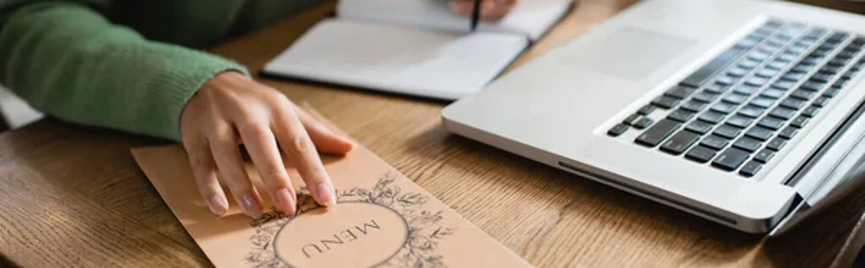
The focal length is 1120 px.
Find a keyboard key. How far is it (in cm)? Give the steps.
Location: (712, 68)
Edge pixels: (682, 84), (744, 49)
Size in pixels = sqrt((744 - 682)**2 + (84 - 49)**2) = 71 px
True size ~ 8.0 cm
Distance = focal length * true size / size in pixels = 1120 * 8.0 / 71 = 126.2 cm
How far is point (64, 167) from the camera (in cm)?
122.4
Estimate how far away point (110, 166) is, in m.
1.220
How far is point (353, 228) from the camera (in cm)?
105.6
